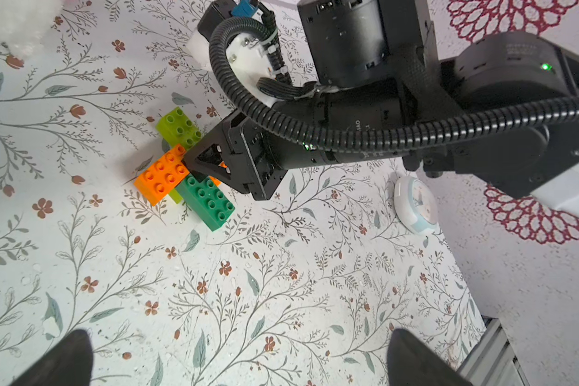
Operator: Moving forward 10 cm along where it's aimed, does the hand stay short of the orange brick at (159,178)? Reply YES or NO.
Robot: YES
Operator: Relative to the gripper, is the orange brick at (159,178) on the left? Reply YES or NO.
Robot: YES
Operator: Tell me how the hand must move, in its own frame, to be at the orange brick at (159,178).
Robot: 8.8 cm left, 6.7 cm down, 22.3 cm forward
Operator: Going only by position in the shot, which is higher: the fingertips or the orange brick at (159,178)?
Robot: the orange brick at (159,178)
